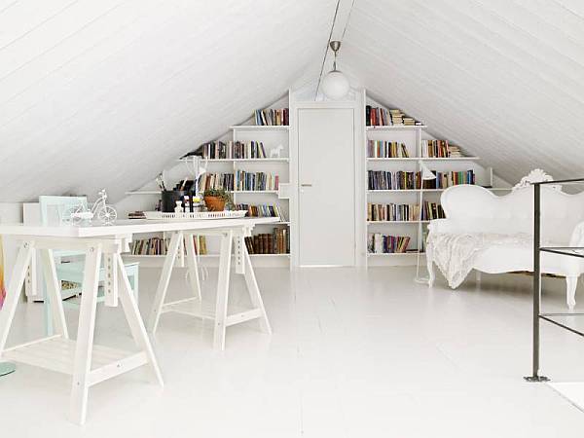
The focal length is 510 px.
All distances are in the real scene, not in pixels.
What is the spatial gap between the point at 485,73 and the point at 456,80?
45 cm

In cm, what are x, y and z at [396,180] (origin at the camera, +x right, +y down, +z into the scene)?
(129, -47, 634)

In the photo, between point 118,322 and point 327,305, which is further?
point 327,305

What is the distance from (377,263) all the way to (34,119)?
4529 mm

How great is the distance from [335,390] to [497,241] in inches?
103

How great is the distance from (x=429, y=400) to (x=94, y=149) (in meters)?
3.14

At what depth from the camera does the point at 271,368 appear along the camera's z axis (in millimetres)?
2537

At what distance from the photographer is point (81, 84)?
2938 millimetres

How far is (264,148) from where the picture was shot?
21.5 feet

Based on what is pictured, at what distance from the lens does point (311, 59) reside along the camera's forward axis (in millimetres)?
5949

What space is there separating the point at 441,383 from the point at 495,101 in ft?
10.0

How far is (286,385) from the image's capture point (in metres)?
2.29

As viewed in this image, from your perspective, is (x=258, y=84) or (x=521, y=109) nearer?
(x=521, y=109)

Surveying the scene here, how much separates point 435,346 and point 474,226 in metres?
2.60

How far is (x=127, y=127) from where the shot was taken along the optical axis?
4.02 metres

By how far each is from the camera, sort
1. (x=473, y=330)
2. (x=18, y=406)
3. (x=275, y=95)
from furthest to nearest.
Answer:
1. (x=275, y=95)
2. (x=473, y=330)
3. (x=18, y=406)

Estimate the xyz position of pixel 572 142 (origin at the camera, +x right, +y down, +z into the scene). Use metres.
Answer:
(2.34, -0.64, 4.29)

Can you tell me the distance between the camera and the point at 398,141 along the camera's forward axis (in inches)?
258

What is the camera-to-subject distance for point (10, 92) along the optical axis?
257 cm

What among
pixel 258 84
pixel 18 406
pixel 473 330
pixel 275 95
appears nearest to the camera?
pixel 18 406

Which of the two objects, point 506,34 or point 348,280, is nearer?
point 506,34

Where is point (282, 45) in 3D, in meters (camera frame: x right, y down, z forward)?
(-0.08, -1.55, 4.59)

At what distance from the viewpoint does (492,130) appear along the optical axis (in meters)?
5.18
